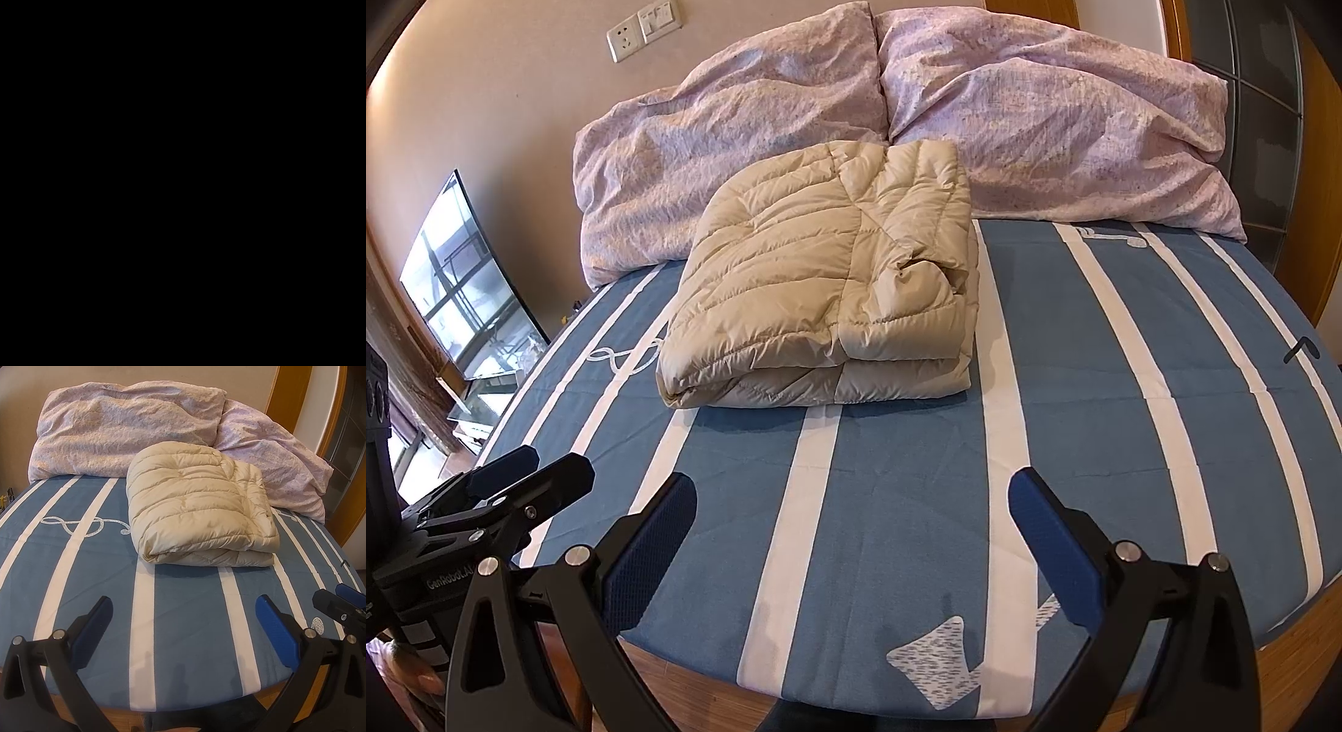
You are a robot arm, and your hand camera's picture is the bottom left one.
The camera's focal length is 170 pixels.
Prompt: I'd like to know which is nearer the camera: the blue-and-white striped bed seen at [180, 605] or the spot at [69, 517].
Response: The blue-and-white striped bed seen at [180, 605]

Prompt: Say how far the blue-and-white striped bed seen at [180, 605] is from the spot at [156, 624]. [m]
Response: 0.044 m

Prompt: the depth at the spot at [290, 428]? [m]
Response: 0.501 m

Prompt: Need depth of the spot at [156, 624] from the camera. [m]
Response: 0.202 m

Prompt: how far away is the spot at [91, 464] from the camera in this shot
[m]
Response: 0.417 m

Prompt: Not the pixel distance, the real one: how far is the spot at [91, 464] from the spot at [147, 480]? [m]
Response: 0.269 m

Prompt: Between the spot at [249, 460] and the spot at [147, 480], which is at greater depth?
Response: The spot at [249, 460]

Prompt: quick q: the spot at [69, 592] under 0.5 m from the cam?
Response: Yes

